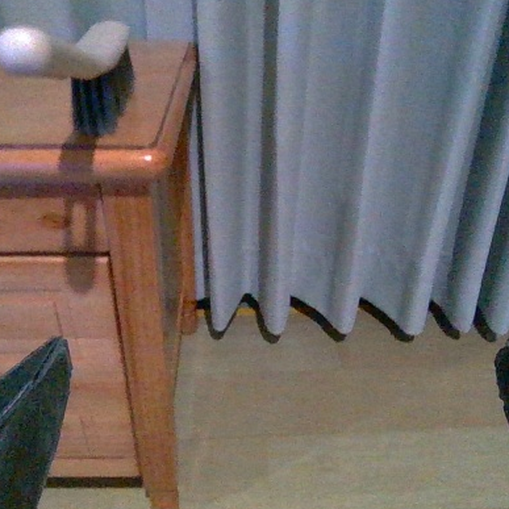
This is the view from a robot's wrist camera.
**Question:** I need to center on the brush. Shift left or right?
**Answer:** left

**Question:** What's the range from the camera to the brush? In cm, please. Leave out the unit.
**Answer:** 35.9

